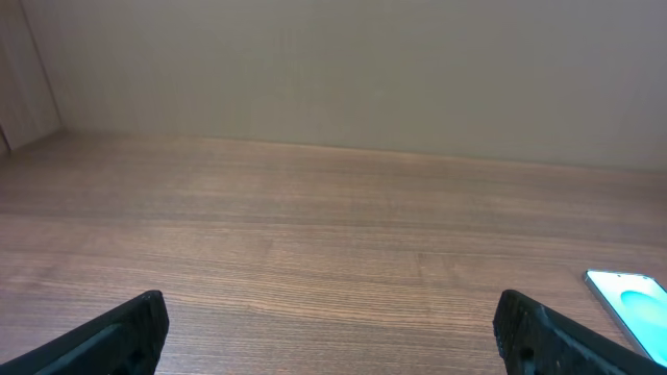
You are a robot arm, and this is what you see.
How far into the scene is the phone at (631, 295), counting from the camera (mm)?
333
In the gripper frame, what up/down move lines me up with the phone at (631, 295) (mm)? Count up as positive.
-170
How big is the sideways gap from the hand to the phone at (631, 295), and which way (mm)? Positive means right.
296
